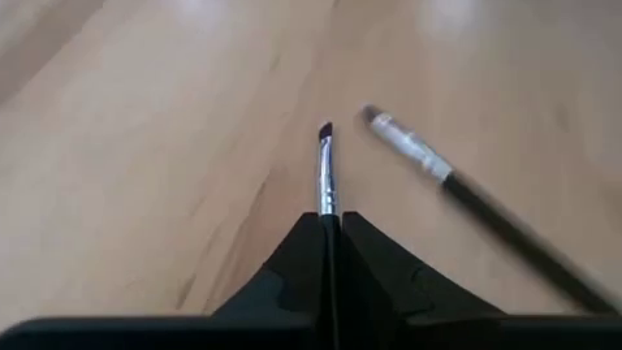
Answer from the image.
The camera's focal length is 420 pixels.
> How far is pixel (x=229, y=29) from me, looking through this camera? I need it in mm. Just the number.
149
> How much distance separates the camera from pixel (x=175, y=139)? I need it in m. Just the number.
0.120
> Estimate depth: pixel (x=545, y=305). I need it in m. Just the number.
0.088
